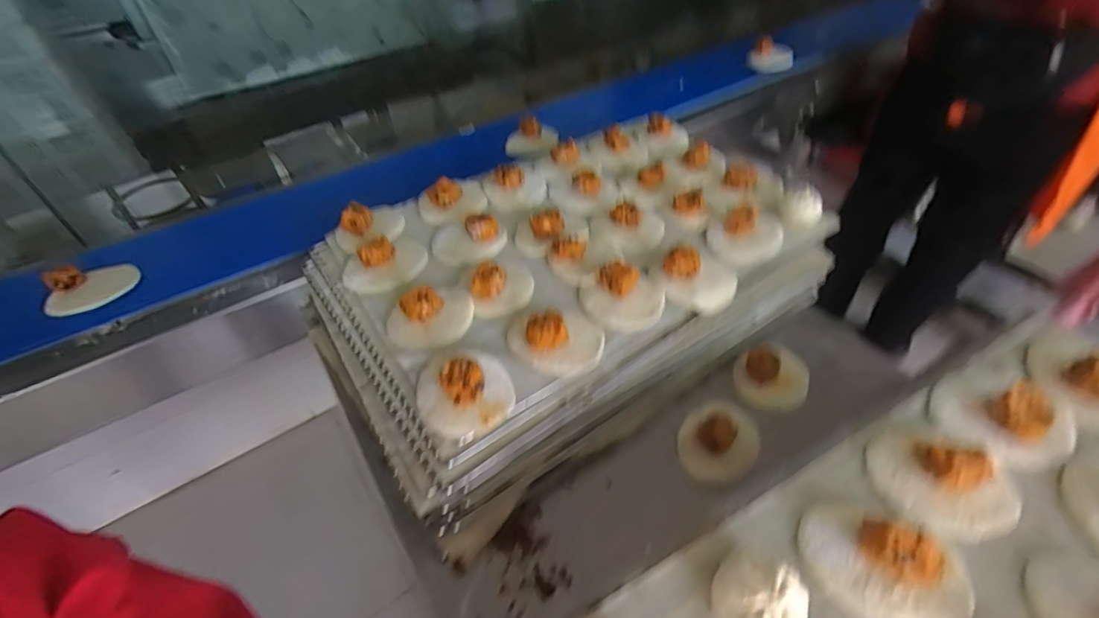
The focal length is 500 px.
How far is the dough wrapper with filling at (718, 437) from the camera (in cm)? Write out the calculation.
Opposite edges: (718, 400), (718, 485)
True span ≈ 9.3 cm
Apparent span = 485 − 400 = 85 px
Distance = focal length × true span ÷ apparent span = 500 × 9.3 ÷ 85 = 54.7 cm
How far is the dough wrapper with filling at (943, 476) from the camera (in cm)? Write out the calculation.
Opposite edges: (864, 458), (1021, 510)
True span ≈ 12.7 cm
Apparent span = √((1021 − 864)² + (510 − 458)²) = 165 px
Distance = focal length × true span ÷ apparent span = 500 × 12.7 ÷ 165 = 38.5 cm
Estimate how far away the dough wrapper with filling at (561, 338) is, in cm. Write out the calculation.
Opposite edges: (506, 341), (605, 341)
True span ≈ 10.5 cm
Apparent span = 605 − 506 = 99 px
Distance = focal length × true span ÷ apparent span = 500 × 10.5 ÷ 99 = 53.0 cm
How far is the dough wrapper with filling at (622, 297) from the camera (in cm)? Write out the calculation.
Opposite edges: (594, 272), (655, 324)
True span ≈ 9.1 cm
Apparent span = √((655 − 594)² + (324 − 272)²) = 80 px
Distance = focal length × true span ÷ apparent span = 500 × 9.1 ÷ 80 = 56.9 cm
